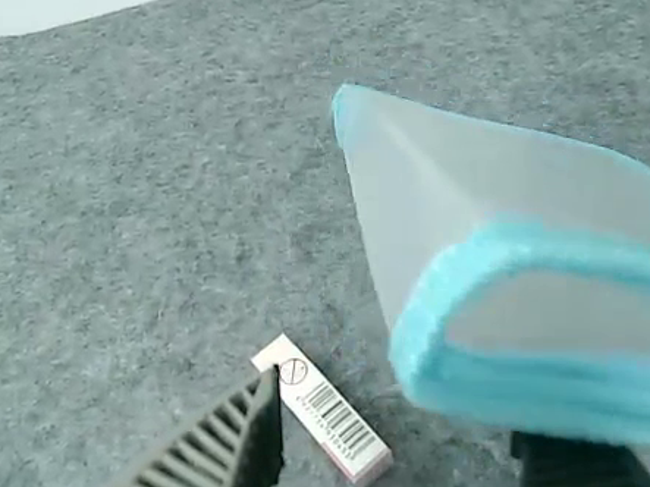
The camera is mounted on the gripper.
What is the true length of the small white eraser, not its size in pixels? Answer: 2.5 inches
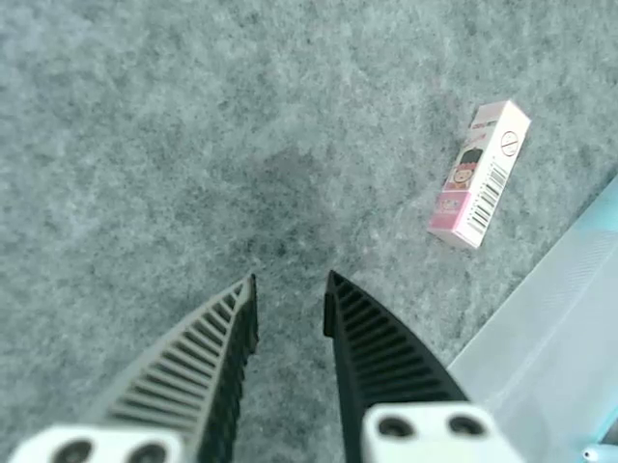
What is the true length of the pink box, not its size in pixels? Answer: 2.8 inches
